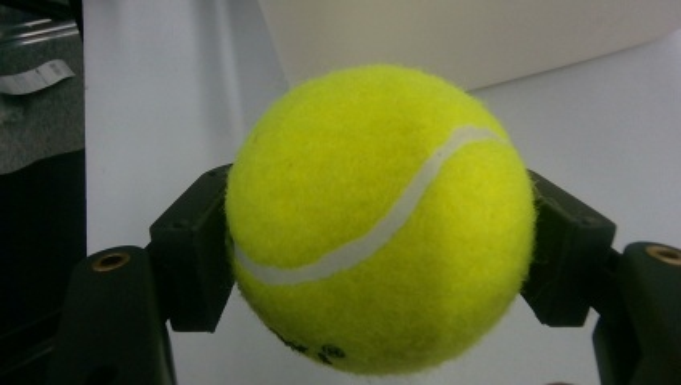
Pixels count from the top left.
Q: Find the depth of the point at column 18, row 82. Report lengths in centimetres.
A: It's 102.3 cm away.
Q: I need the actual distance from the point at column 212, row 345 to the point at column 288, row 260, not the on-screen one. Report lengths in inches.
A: That's roughly 5.6 in.
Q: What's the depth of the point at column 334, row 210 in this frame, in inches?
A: The depth is 2.3 in.
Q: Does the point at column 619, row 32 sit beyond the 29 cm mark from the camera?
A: No.
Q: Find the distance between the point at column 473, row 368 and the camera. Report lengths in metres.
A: Depth: 0.168 m.
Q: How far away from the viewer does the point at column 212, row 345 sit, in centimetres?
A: Estimated at 17.5 cm.
